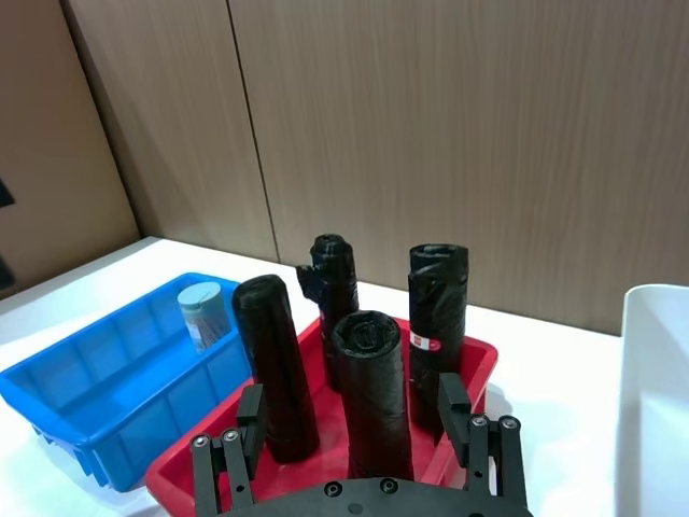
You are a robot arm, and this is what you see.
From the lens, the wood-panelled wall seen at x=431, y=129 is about 48.6 cm away.
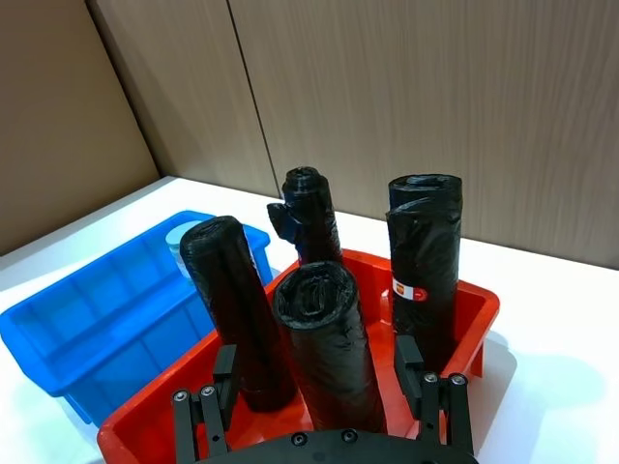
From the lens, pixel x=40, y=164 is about 72.2 cm away.
